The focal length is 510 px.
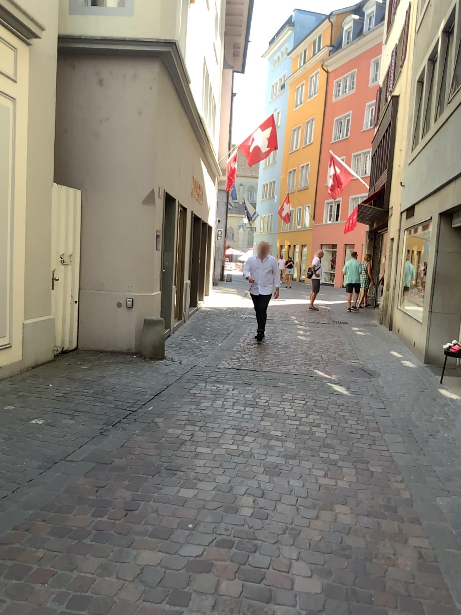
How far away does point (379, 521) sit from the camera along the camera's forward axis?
9.33 feet

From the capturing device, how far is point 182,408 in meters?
4.66

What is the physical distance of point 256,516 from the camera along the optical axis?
9.10 ft

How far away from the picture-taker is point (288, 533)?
8.63 feet

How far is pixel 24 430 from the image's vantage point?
389cm

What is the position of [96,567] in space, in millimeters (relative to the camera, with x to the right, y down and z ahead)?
(-598, 1154, 2258)

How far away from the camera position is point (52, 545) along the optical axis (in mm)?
2414

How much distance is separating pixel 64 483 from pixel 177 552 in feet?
3.36

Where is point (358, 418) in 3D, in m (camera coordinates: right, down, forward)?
(1.17, 1.04, 4.73)

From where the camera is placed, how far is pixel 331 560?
243 cm

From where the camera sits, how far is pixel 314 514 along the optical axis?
9.39 feet

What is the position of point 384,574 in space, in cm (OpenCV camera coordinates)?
(70, 123, 235)

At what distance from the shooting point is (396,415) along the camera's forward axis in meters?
4.89

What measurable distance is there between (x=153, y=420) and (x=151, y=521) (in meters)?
1.66
